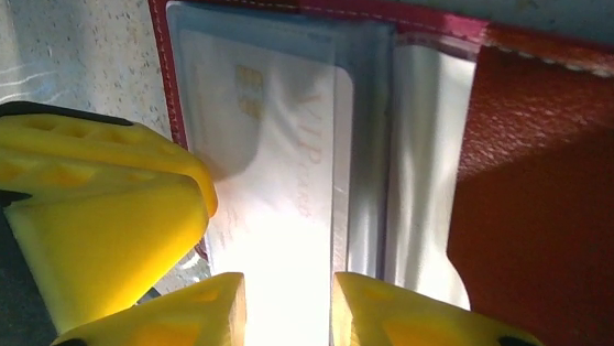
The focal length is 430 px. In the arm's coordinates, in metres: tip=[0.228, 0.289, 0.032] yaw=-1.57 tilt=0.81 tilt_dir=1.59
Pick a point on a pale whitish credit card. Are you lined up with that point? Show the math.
Pale whitish credit card: pixel (262, 117)
Spot straight below the gripper: (322, 268)
Gap right in the image ≈ -0.018 m
Gap up in the image ≈ 0.033 m
Image right, in the arm's axes = (cos(yaw), sin(yaw)) = (cos(-1.57), sin(-1.57)) = (0.001, -1.000)
Image up, in the arm's axes = (-sin(yaw), cos(yaw)) = (1.000, 0.001)
Move = gap right · image right + gap up · image up = -0.018 · (0.001, -1.000) + 0.033 · (1.000, 0.001) = (0.033, 0.018) m
Goal = tip + move = (0.228, 0.289) + (0.033, 0.018) = (0.261, 0.307) m
Length of the move = √(0.033² + 0.018²) = 0.038 m
Lined up (within 0.02 m)? 0.038 ≥ 0.02, so no
